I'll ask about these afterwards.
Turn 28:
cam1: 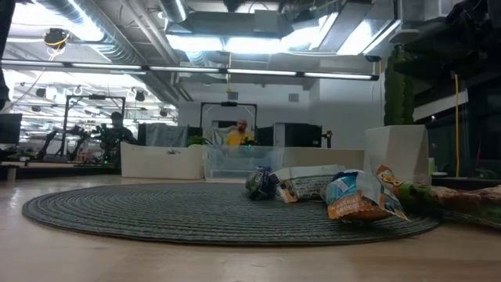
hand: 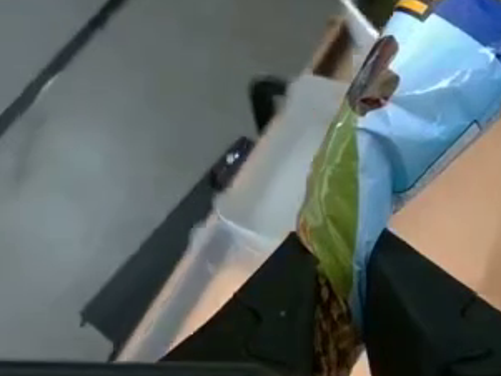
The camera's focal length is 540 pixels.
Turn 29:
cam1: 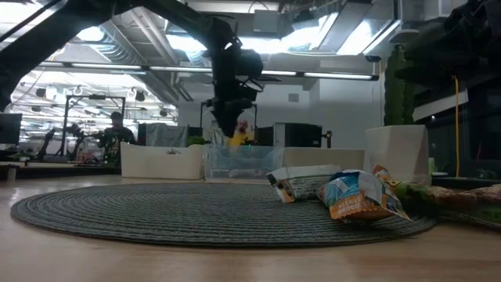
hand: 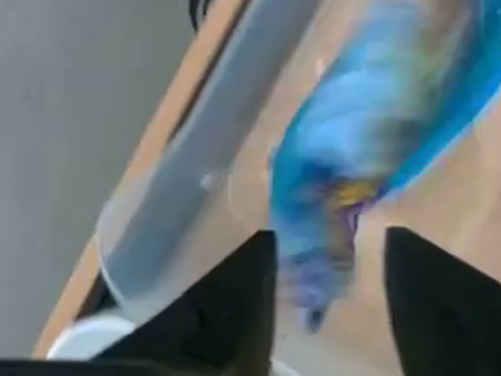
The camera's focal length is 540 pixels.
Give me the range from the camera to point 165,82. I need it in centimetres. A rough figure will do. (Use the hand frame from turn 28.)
186 centimeters, roughly.
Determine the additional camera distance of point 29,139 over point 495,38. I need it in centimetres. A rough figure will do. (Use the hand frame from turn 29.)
Roughly 85 centimeters.
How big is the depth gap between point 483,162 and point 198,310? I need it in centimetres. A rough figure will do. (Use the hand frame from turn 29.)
My estimate is 13 centimeters.
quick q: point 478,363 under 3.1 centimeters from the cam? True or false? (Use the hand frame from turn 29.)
false
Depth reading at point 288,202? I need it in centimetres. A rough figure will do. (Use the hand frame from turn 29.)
21 centimeters.
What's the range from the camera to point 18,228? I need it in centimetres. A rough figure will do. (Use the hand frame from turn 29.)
105 centimeters or so.
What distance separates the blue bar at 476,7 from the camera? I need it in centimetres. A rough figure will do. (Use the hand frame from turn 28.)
Roughly 10 centimeters from the viewpoint.
